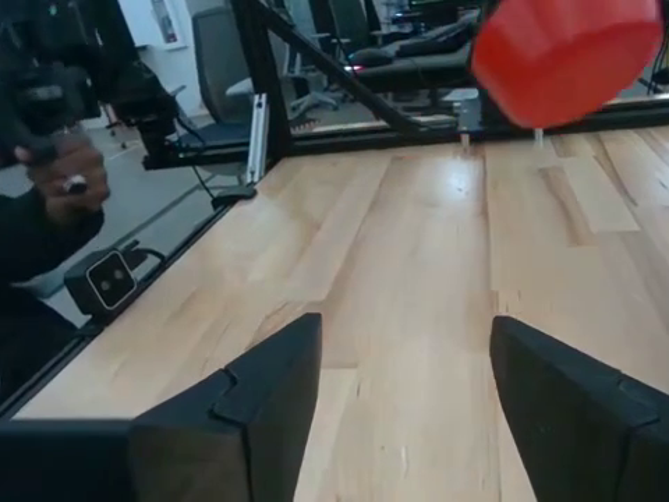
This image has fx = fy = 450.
What's the depth to pixel x=340, y=141? Give it in cm.
=> 74.7cm.
How far from pixel x=540, y=180 is pixel x=372, y=147? Give it in cm.
=> 29.5cm.
Which one is more in the foreground, pixel x=540, y=180 or pixel x=346, y=469?
=> Pixel x=346, y=469.
Which one's nearer, pixel x=155, y=173 or pixel x=372, y=147?
=> Pixel x=372, y=147.
Of pixel x=347, y=382 and pixel x=605, y=45, which sits deeper in the scene?
=> Pixel x=347, y=382.
